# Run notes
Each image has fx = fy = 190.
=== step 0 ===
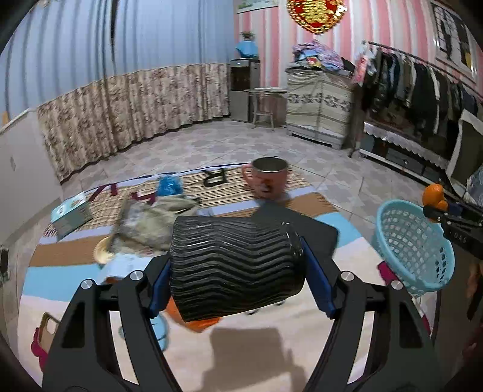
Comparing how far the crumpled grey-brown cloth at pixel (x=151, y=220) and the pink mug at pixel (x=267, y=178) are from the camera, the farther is the pink mug.
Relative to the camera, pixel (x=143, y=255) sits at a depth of 0.242 m.
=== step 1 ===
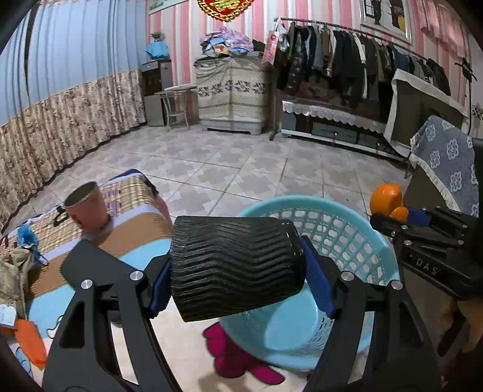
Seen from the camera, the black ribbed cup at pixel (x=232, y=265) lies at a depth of 0.088 m.
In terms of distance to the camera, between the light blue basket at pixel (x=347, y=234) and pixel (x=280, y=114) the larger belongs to pixel (x=280, y=114).
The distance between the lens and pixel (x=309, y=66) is 1.325 m.
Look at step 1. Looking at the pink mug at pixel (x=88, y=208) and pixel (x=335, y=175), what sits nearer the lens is the pink mug at pixel (x=88, y=208).
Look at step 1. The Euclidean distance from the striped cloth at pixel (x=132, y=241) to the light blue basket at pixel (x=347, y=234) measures 0.345 m.
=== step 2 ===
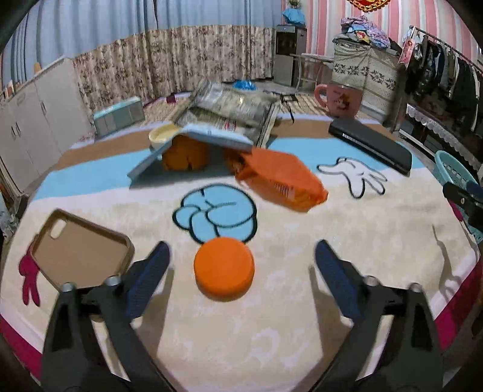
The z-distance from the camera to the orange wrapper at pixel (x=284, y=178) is 0.164 m.
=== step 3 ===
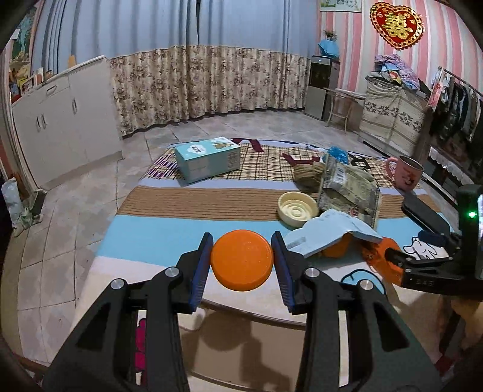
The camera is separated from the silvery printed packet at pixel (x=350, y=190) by 0.247 m.
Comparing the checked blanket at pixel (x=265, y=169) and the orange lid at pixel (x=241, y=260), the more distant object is the checked blanket.
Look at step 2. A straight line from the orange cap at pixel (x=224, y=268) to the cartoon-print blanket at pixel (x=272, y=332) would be 0.051 m long.
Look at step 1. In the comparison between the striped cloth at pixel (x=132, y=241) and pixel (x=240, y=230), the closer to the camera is pixel (x=240, y=230).
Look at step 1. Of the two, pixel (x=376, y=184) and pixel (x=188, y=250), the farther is pixel (x=376, y=184).
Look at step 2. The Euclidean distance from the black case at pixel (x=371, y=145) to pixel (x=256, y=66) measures 2.908 m.
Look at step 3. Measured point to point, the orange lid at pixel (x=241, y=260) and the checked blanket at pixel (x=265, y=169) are 0.282 m apart.
